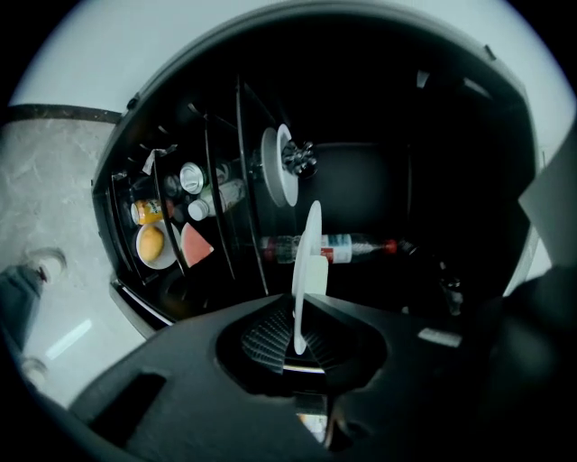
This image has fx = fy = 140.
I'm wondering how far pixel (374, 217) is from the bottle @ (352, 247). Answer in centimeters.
13.6 centimeters
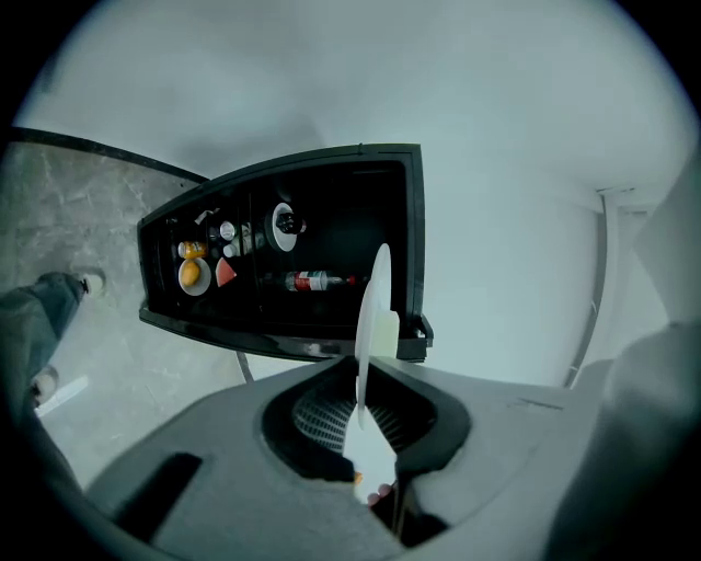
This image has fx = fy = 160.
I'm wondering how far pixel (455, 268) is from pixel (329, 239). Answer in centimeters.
55.9 centimeters
